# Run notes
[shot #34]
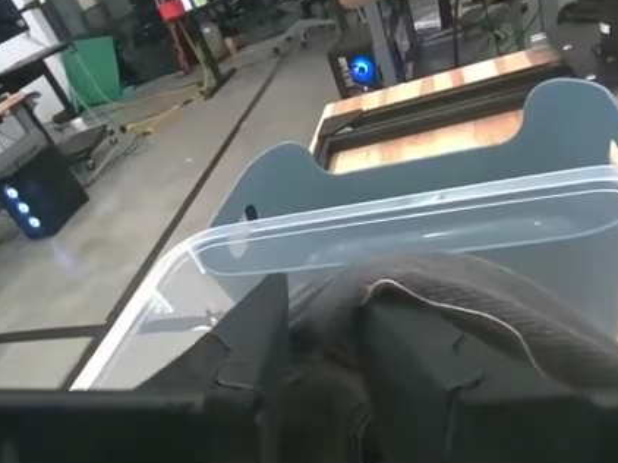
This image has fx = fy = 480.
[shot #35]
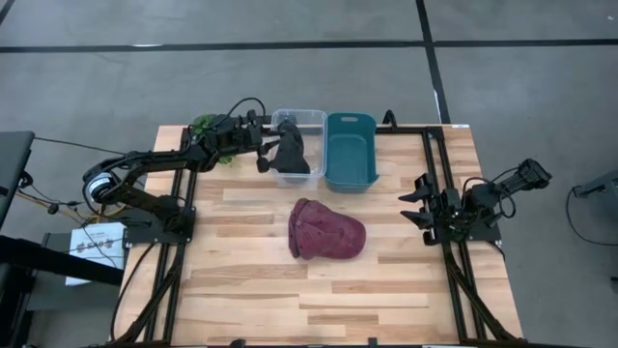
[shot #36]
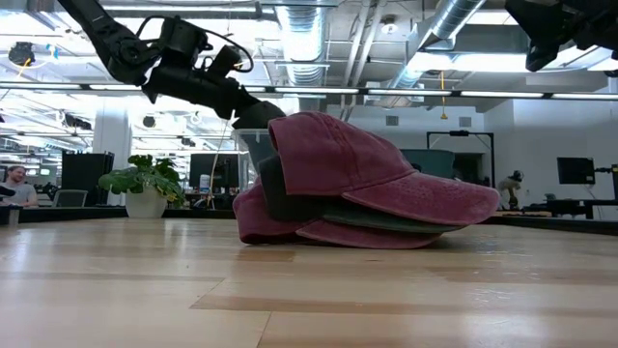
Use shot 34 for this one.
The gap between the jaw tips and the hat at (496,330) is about four centimetres.
